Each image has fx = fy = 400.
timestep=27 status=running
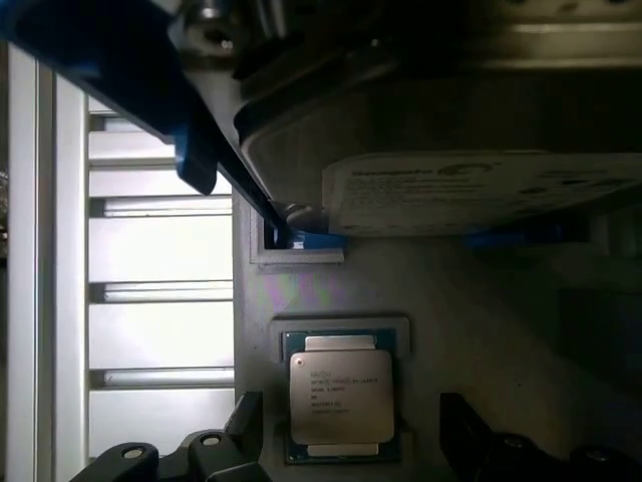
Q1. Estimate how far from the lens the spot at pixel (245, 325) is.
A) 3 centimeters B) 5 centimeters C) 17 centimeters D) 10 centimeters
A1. C)

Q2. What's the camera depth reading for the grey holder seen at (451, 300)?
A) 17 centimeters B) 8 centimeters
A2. A)

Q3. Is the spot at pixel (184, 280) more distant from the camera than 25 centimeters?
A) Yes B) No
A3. B)

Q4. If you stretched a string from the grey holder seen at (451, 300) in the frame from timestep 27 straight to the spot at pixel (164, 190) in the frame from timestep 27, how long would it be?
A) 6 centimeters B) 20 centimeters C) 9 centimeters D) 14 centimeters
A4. D)

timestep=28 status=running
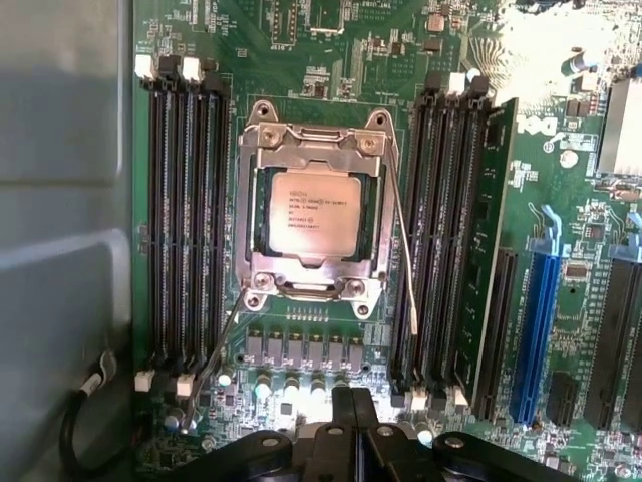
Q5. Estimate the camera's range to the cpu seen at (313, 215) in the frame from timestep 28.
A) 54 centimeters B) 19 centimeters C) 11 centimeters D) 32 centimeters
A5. B)

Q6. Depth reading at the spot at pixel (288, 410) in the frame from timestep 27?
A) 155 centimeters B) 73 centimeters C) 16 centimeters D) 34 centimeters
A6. C)

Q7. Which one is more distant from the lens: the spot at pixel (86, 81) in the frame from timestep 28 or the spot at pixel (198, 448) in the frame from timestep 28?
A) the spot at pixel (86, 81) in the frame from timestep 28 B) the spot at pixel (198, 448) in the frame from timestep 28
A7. B)

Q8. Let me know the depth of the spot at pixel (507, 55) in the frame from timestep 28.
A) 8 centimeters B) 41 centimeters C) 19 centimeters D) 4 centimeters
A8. C)

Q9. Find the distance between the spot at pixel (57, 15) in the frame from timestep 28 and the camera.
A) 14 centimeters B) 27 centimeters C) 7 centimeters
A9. A)

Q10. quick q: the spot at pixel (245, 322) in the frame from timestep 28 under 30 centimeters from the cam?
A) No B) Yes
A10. B)

